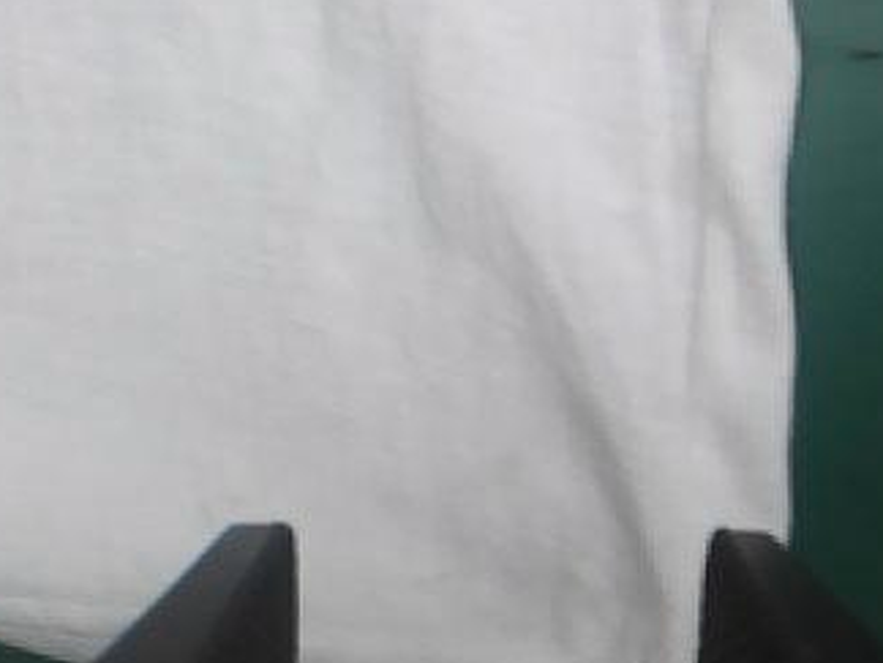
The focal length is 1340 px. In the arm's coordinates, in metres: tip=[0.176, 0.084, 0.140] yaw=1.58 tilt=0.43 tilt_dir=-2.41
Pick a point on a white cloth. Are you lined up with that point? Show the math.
White cloth: at (186, 107)
Going straight down, the gripper lands at: (620, 494)
Offset right in the picture ≈ -0.066 m
Offset up in the picture ≈ 0.052 m
Picture right, in the arm's axes = (cos(yaw), sin(yaw)) = (cos(1.58), sin(1.58)) = (-0.009, 1.000)
Picture up, in the arm's axes = (-sin(yaw), cos(yaw)) = (-1.000, -0.009)
Move = offset right × picture right + offset up × picture up = -0.066 × (-0.009, 1.000) + 0.052 × (-1.000, -0.009) = (-0.051, -0.066) m
New position = tip + move = (0.176, 0.084) + (-0.051, -0.066) = (0.125, 0.018) m
Distance to move = √((-0.051)² + (-0.066)²) = 0.083 m
Lined up (within 0.02 m)? 0.083 ≥ 0.02, so no
